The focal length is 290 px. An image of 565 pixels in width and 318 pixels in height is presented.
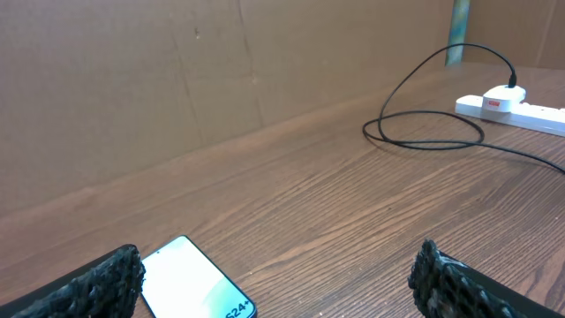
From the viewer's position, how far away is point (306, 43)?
0.656 metres

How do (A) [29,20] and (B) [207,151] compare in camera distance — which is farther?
(B) [207,151]

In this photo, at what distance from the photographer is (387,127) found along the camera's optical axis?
1.900 ft

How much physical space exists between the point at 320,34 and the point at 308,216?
0.468m

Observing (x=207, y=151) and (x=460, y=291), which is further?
(x=207, y=151)

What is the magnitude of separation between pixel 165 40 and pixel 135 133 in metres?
0.180

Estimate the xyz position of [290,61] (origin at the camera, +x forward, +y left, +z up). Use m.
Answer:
(0.648, -0.015, 0.223)

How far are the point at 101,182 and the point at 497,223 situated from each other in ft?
2.040

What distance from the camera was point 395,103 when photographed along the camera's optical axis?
69.0 centimetres

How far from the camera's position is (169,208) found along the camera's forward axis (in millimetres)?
443

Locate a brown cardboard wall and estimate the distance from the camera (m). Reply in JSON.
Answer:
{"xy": [133, 88], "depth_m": 0.511}

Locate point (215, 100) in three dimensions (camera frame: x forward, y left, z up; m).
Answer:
(0.593, 0.139, 0.123)

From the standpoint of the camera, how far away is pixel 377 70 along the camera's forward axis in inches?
31.22

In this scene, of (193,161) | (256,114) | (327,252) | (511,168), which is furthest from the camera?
(256,114)

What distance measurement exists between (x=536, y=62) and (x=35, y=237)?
4.118ft

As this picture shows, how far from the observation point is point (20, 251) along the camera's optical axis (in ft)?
1.320

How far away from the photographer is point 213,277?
30.5 centimetres

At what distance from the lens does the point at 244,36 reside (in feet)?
1.902
